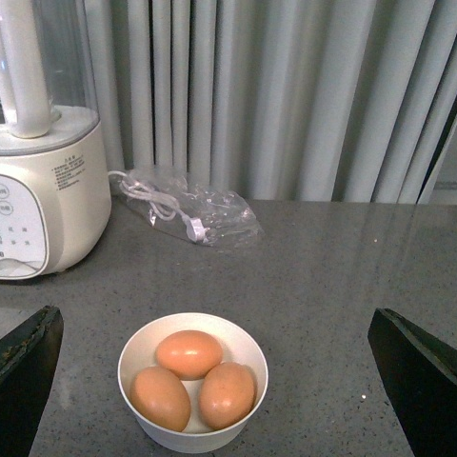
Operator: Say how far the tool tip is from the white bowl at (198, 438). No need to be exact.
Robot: 195 millimetres in a straight line.
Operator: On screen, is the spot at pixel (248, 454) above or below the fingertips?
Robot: In the image, the spot at pixel (248, 454) is below the fingertips.
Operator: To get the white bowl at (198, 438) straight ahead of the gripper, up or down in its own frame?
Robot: Go down.
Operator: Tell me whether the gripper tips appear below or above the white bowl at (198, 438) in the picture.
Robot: In the picture, the gripper tips are above the white bowl at (198, 438).
